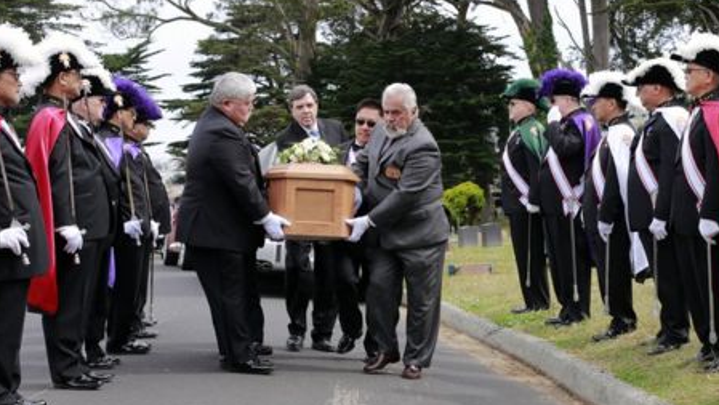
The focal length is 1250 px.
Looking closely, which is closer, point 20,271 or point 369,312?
point 20,271

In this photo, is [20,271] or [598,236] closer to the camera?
[20,271]

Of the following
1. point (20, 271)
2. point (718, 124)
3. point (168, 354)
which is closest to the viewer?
point (20, 271)

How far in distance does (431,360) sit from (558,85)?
2.98 metres

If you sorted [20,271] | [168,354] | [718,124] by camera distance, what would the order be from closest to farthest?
[20,271]
[718,124]
[168,354]

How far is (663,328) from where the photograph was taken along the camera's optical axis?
9759 millimetres

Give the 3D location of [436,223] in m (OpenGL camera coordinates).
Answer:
(0.60, -0.16, -9.72)

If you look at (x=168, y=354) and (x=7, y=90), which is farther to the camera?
(x=168, y=354)

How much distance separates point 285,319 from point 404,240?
4.88 meters

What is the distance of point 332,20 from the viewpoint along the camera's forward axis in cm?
5401

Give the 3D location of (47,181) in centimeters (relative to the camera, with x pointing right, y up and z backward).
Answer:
(-203, 14, -820)

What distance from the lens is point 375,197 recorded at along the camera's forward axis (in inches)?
388

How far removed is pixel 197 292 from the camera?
18.9m

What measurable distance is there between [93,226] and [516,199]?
5374 mm

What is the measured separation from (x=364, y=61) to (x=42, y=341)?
114ft

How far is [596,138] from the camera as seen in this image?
38.9ft

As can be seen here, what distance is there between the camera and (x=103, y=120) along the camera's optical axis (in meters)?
11.2

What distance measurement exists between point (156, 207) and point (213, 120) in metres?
2.92

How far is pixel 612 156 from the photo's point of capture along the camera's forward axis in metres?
10.6

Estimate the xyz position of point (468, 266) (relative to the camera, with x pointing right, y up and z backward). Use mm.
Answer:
(1729, -1018, -19751)

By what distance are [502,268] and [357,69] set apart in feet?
87.2

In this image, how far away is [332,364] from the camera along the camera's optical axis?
10.3 metres

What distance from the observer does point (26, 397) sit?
831cm
